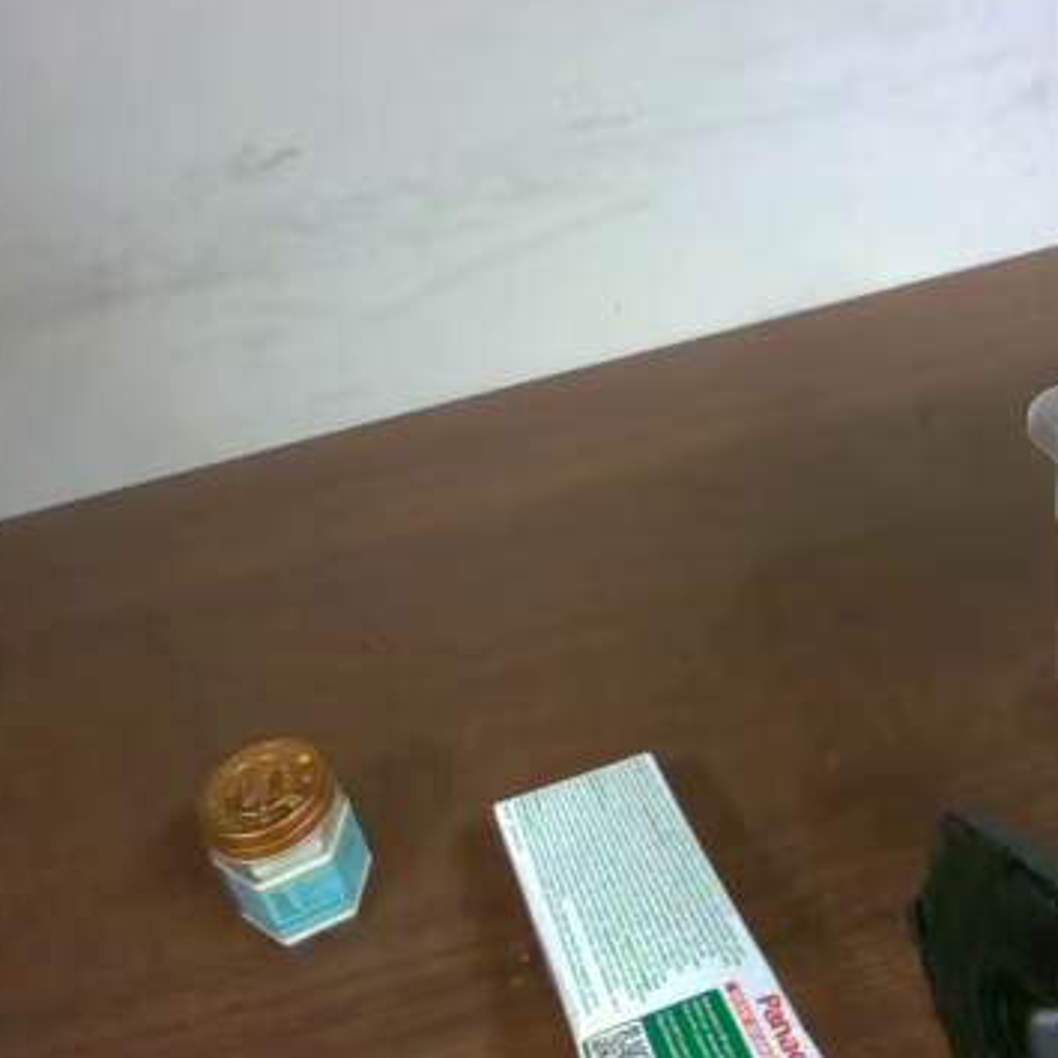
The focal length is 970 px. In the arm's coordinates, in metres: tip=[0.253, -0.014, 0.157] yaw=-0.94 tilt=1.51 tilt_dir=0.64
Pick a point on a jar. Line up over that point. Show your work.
Jar: pixel (285, 841)
Going straight down, the gripper lands: below the image
Offset right in the image ≈ -0.078 m
Offset up in the image ≈ 0.129 m
Image right, in the arm's axes = (cos(yaw), sin(yaw)) = (cos(-0.94), sin(-0.94)) = (0.590, -0.808)
Image up, in the arm's axes = (-sin(yaw), cos(yaw)) = (0.808, 0.590)
Move = offset right × image right + offset up × image up = -0.078 × (0.590, -0.808) + 0.129 × (0.808, 0.590) = (0.058, 0.139) m
New position = tip + move = (0.253, -0.014) + (0.058, 0.139) = (0.311, 0.125) m
Distance to move = √(0.058² + 0.139²) = 0.151 m
Lined up before the move (within 0.02 m)? 0.151 ≥ 0.02, so no
